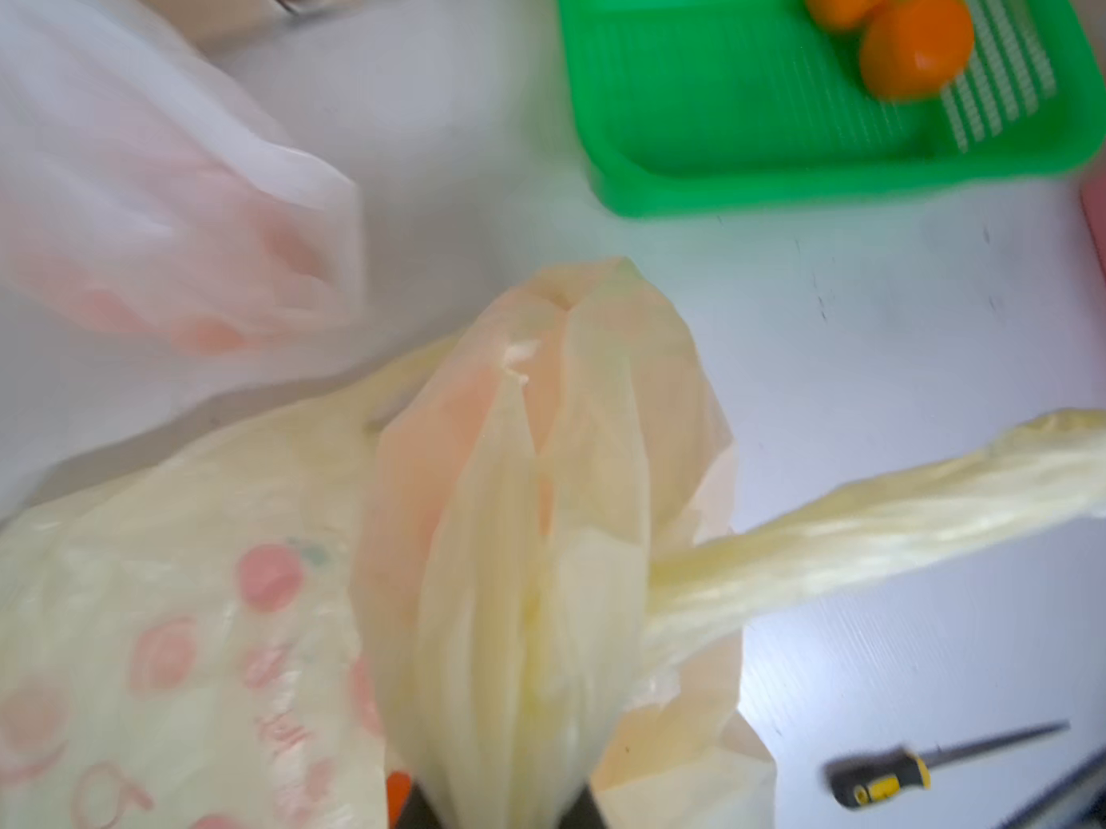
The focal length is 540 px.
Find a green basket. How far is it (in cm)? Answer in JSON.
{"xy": [723, 108], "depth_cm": 45.3}
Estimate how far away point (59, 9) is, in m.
0.219
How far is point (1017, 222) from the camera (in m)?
0.448
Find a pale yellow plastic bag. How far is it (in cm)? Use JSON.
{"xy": [500, 684], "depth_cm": 7.5}
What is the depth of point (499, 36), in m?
0.461
